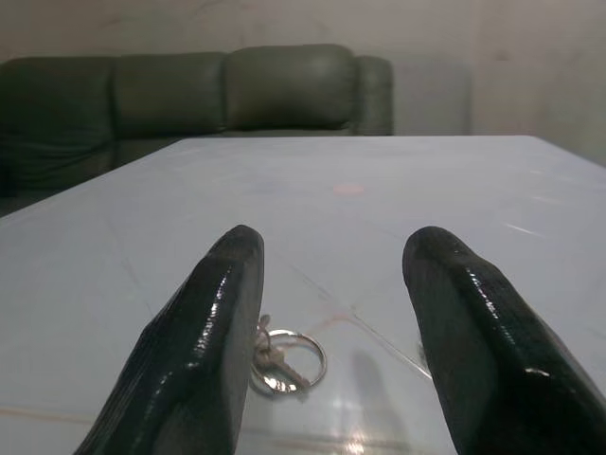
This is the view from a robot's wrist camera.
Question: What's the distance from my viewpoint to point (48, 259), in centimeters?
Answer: approximately 32.3 cm

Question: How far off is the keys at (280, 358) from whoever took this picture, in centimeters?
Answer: approximately 20.6 cm

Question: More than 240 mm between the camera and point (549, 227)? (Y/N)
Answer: Y

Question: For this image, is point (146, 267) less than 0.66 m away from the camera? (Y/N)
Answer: Y

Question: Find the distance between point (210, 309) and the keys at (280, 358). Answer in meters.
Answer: approximately 0.153 m

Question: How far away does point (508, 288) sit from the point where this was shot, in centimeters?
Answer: approximately 6.9 cm

